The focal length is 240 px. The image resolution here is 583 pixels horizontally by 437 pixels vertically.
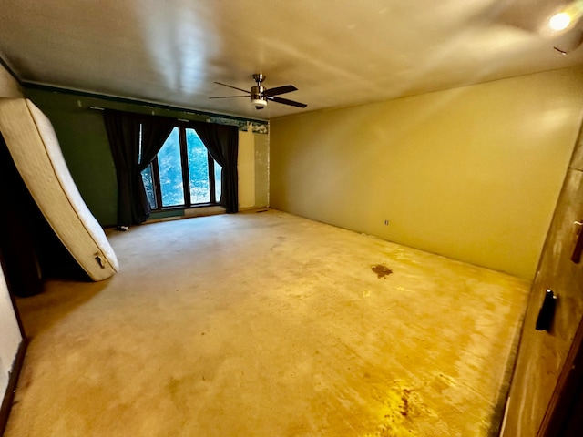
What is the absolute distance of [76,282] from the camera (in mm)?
2475

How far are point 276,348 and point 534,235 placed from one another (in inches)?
123

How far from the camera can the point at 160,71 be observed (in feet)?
9.14

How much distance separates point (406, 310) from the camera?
2.17m

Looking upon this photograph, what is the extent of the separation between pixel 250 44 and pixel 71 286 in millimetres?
2891

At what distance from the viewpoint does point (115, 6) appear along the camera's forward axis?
5.24 feet

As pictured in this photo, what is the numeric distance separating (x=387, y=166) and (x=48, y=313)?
14.5ft

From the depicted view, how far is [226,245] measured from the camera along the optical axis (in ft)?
11.8

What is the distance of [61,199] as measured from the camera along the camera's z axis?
2.20 m

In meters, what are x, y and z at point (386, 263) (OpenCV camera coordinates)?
(1.25, 0.59, 3.14)

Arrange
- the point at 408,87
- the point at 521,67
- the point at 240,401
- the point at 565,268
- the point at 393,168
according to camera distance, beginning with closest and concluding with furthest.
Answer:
the point at 565,268
the point at 240,401
the point at 521,67
the point at 408,87
the point at 393,168

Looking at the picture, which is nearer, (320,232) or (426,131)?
(426,131)

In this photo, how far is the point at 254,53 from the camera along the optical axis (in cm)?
222

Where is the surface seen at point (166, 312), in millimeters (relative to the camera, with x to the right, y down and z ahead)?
(-1086, 817, 2068)

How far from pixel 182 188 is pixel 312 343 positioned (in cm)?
440

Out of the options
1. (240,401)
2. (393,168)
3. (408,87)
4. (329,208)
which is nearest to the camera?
(240,401)

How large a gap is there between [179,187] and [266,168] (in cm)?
214

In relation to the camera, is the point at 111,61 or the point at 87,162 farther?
the point at 87,162

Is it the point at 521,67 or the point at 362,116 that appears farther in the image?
the point at 362,116

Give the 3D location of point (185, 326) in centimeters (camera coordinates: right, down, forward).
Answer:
(-85, 87, 192)

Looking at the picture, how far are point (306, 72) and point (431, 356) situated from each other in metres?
2.93

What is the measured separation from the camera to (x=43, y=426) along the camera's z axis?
3.91ft

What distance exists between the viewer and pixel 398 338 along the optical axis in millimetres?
1845
